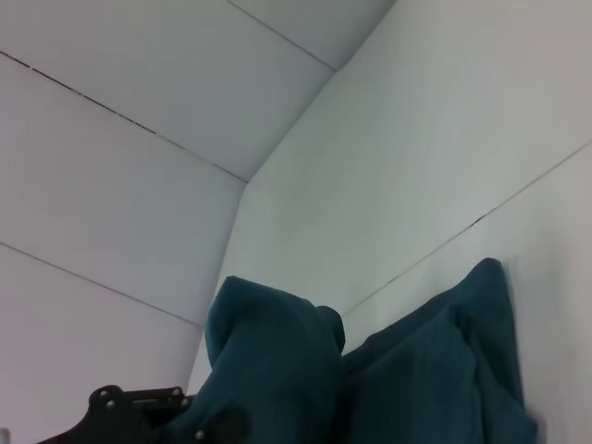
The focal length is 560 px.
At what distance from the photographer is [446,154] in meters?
0.55

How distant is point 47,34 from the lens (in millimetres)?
1046

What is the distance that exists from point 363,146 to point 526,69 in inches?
11.89

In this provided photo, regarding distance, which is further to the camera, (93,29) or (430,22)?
(93,29)

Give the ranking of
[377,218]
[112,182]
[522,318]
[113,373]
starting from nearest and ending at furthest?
[522,318], [377,218], [113,373], [112,182]

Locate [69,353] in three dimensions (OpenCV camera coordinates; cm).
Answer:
(-40.0, 22.3, 97.8)

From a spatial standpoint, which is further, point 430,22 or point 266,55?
point 266,55

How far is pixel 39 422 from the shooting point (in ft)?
2.98

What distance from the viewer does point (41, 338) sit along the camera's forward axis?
96.4 cm

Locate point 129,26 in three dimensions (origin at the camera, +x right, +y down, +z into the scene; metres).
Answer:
(-0.311, -0.359, 1.021)

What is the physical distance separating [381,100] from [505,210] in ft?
1.32

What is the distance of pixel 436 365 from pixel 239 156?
3.009ft

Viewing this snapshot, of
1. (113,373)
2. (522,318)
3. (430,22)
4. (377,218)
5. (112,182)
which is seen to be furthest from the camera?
(112,182)

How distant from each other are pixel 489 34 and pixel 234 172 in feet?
2.61

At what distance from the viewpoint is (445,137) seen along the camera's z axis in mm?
571

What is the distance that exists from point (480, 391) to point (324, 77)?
2.686 feet

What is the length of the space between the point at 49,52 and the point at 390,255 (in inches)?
33.31

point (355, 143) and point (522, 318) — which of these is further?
point (355, 143)

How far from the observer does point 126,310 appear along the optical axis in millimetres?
1062

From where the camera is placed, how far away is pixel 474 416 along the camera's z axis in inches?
14.00

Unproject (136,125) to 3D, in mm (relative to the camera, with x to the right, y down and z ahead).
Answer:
(-355, -215, 1214)

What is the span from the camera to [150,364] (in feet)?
3.44

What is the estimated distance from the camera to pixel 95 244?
1076 millimetres
